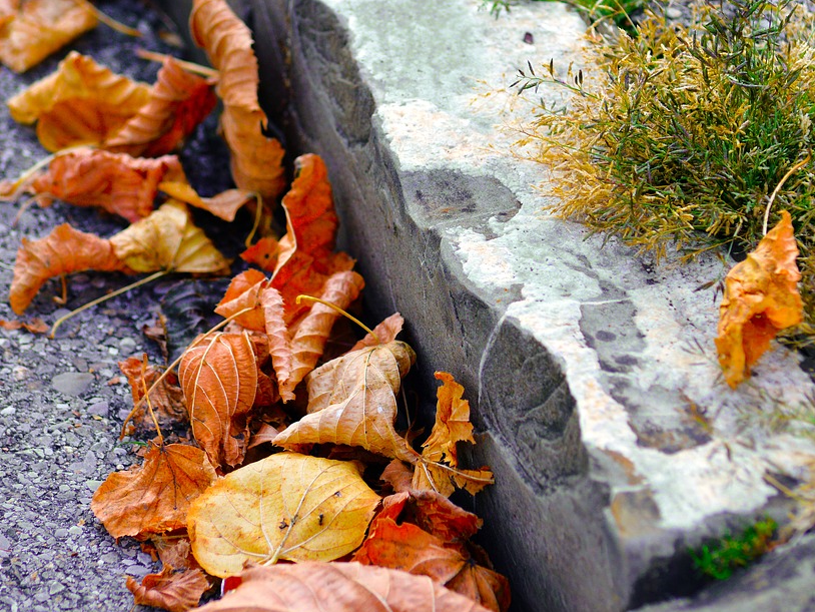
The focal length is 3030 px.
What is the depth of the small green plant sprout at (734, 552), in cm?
117.6
